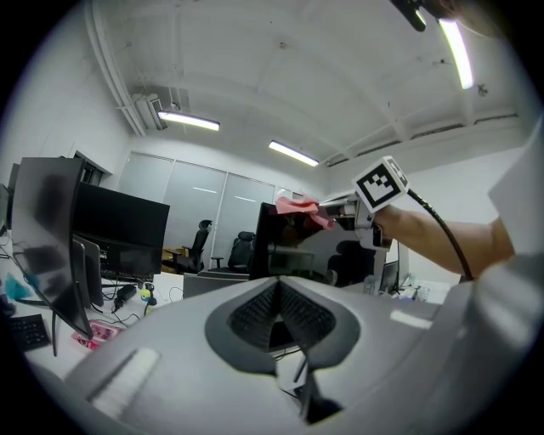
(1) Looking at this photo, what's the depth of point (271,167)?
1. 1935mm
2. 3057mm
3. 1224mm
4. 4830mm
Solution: 2. 3057mm
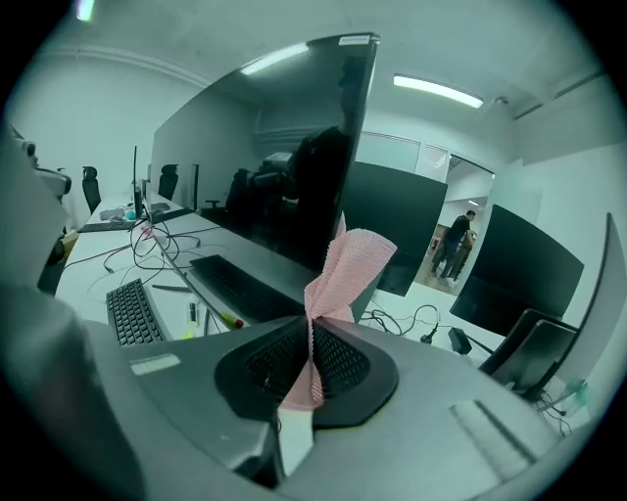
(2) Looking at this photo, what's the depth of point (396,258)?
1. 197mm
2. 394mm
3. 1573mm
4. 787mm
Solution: 2. 394mm
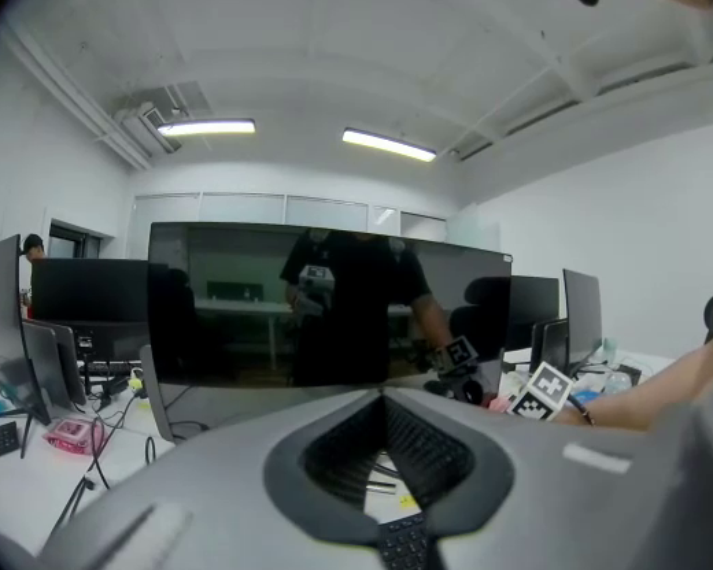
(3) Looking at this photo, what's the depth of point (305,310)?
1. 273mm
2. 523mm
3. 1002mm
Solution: 1. 273mm
